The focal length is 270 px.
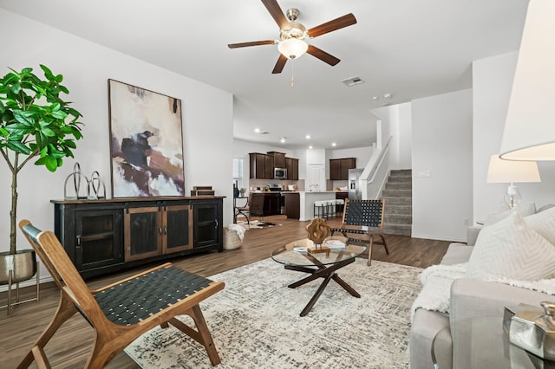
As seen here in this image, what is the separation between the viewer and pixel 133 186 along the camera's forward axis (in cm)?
348

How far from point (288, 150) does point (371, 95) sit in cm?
693

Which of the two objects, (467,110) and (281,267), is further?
(467,110)

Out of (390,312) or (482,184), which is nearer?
(390,312)

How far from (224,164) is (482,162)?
3960 mm

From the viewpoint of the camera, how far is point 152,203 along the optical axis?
333cm

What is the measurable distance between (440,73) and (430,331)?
4164 mm

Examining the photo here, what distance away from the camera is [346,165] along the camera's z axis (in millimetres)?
11734

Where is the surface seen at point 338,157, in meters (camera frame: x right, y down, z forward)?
(2.81, -1.25, 12.20)

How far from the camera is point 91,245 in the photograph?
9.25 feet

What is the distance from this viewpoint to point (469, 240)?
8.66 ft

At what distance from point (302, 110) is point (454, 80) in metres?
2.89

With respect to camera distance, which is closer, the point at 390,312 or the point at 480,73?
the point at 390,312

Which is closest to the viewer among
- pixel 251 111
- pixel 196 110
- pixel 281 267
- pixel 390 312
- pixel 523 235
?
pixel 523 235

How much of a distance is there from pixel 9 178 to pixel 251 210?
5.59 m

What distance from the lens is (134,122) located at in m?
3.52

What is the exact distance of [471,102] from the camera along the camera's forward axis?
4746 mm

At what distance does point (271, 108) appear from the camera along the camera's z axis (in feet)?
19.2

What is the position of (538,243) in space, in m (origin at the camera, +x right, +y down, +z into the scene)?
(1.07, 0.24, 1.08)

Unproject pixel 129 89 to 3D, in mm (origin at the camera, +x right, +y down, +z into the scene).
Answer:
(-1940, -1246, 3488)

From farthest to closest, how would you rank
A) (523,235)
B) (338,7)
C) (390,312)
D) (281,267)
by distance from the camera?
1. (281,267)
2. (338,7)
3. (390,312)
4. (523,235)

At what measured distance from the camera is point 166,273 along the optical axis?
5.98ft

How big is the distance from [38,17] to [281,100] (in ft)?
11.8
